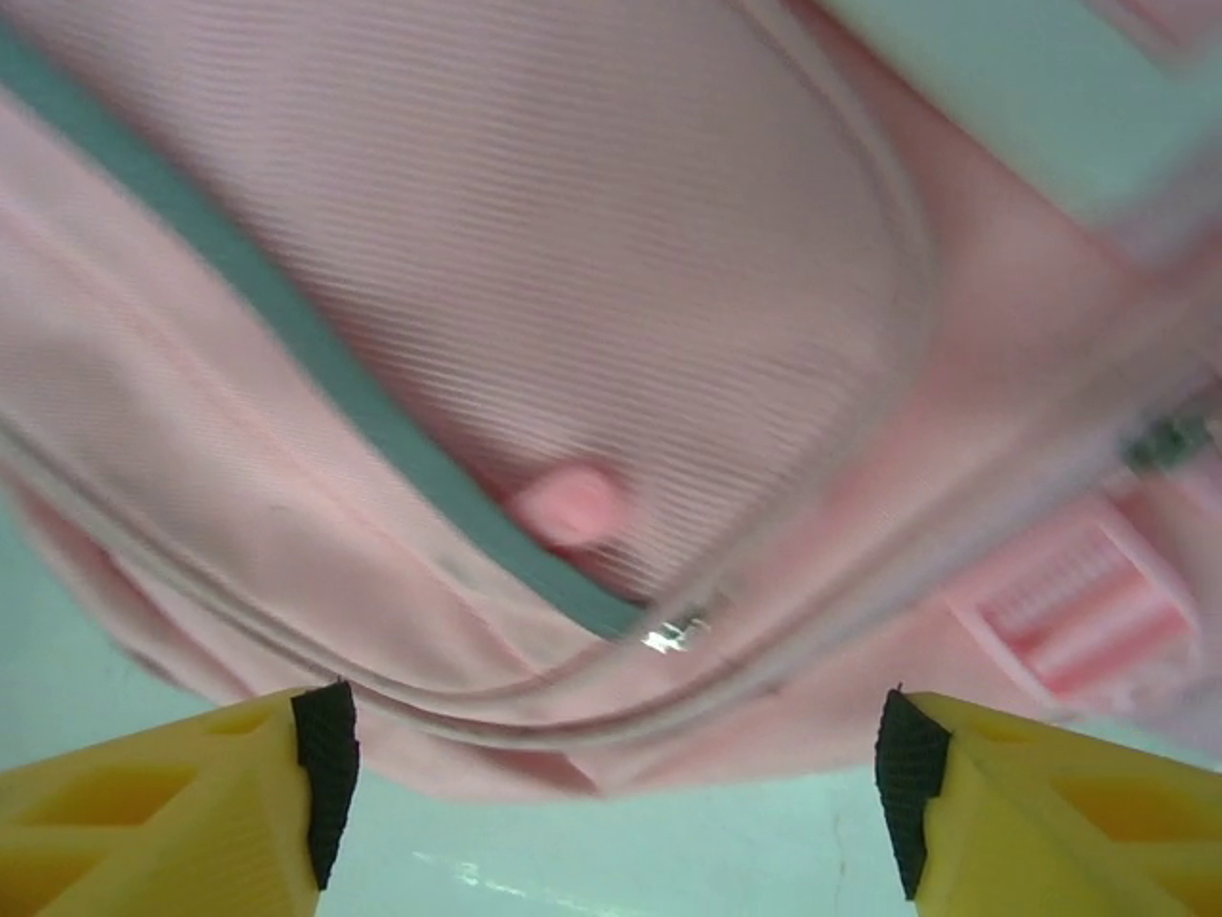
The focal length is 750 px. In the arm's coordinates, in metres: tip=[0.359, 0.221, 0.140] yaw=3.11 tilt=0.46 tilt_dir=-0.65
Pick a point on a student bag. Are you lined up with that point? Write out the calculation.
Student bag: at (575, 287)
Where the gripper would land: (725, 576)
Gap right in the image ≈ -0.029 m
Gap up in the image ≈ 0.054 m
Image right, in the arm's axes = (cos(yaw), sin(yaw)) = (cos(3.11), sin(3.11)) = (-1.000, 0.032)
Image up, in the arm's axes = (-sin(yaw), cos(yaw)) = (-0.032, -1.000)
Move = gap right × image right + gap up × image up = -0.029 × (-1.000, 0.032) + 0.054 × (-0.032, -1.000) = (0.027, -0.055) m
New position = tip + move = (0.359, 0.221) + (0.027, -0.055) = (0.386, 0.166) m
Length of the move = √(0.027² + (-0.055)²) = 0.061 m
Lined up (within 0.02 m)? 0.061 ≥ 0.02, so no
